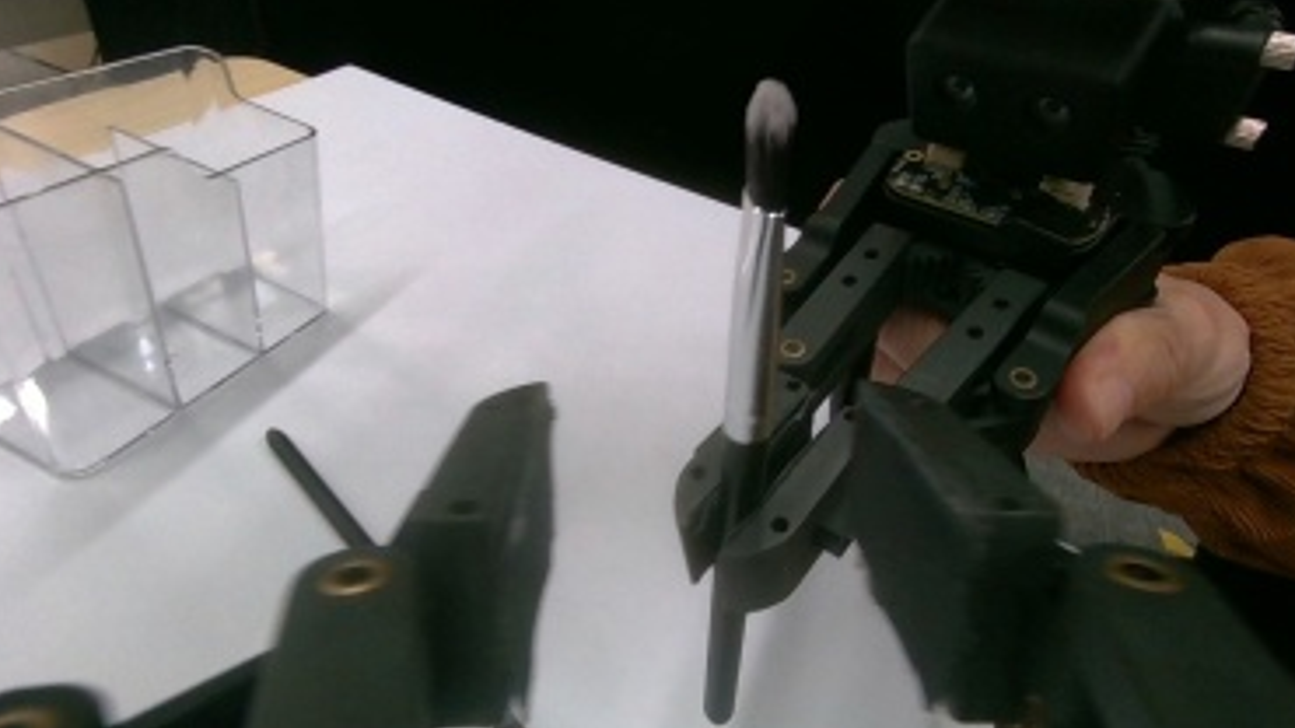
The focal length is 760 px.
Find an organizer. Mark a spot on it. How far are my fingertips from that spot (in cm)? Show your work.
Where the fingertips would meet: at (695, 447), depth ≈ 11.4 cm
Organizer: at (106, 253), depth ≈ 22.7 cm
Forward = object depth - fingertip depth = 22.7 - 11.4 = 11.3 cm
Right of the fingertips ≈ -16.8 cm
Down from the fingertips ≈ -5.1 cm
Straight-line distance = sqrt(forward^2 + right^2 + down^2) = sqrt(11.3^2 + (-16.8)^2 + (-5.1)^2) = 20.9 cm
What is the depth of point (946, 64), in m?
0.16
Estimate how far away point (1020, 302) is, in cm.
15.6
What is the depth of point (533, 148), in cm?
50.8
